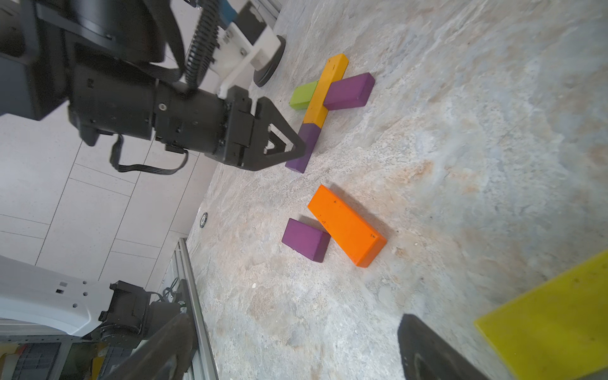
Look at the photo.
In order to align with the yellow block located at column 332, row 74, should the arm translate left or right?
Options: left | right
right
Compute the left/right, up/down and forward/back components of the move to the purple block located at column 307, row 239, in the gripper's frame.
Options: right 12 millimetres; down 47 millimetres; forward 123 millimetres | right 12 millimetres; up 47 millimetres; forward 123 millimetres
right 12 millimetres; down 47 millimetres; forward 123 millimetres
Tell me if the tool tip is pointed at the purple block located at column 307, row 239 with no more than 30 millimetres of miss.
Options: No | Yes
No
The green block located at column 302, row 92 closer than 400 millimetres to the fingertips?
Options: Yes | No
Yes
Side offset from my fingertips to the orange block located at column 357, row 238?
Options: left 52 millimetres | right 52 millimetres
right 52 millimetres
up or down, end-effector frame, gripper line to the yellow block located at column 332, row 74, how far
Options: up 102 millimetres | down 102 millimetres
up 102 millimetres
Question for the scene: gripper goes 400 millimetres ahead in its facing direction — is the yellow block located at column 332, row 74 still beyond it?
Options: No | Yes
No
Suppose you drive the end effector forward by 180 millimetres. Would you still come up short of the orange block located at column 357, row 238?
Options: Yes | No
No
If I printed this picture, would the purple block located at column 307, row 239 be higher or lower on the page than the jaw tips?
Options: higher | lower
higher
